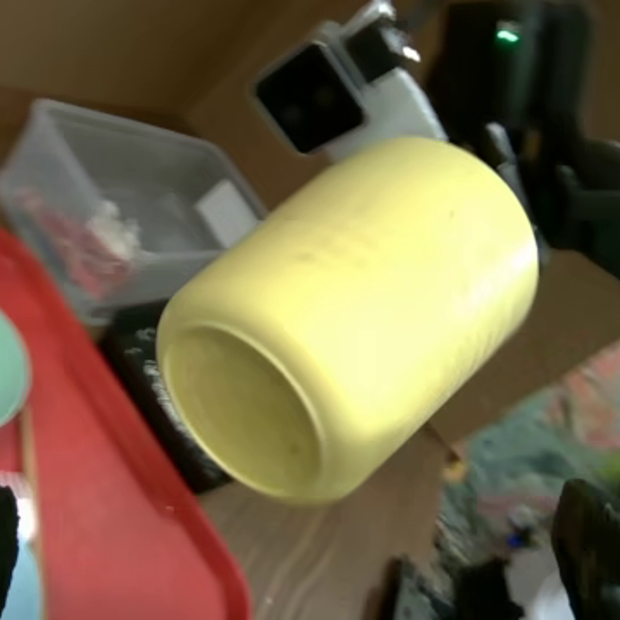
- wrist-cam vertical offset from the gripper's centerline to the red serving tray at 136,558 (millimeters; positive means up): -270
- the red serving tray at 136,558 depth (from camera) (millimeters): 408
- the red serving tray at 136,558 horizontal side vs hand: left
